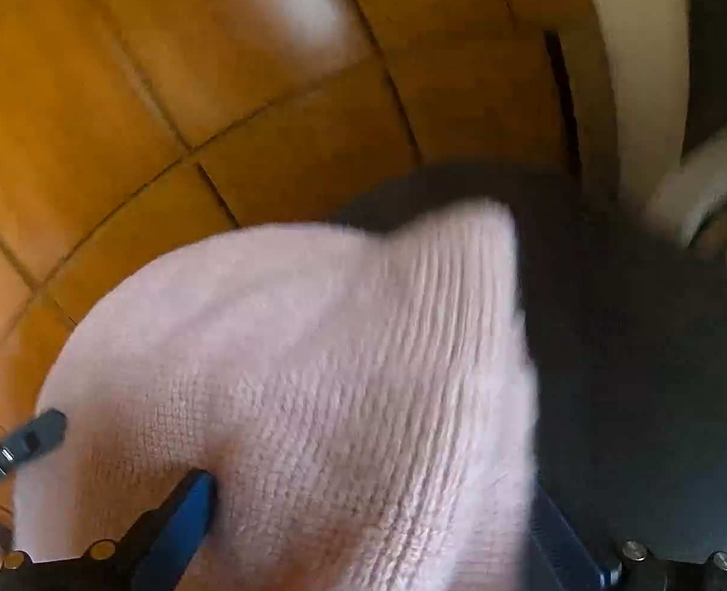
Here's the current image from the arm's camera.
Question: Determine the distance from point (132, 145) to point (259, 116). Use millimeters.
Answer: I get 220 mm.

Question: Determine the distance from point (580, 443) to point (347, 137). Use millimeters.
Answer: I get 599 mm.

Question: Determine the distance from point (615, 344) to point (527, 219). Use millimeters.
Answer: I get 166 mm.

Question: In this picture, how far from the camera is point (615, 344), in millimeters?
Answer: 185 mm.

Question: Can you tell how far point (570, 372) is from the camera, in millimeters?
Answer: About 185 mm from the camera.

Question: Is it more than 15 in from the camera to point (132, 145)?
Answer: yes

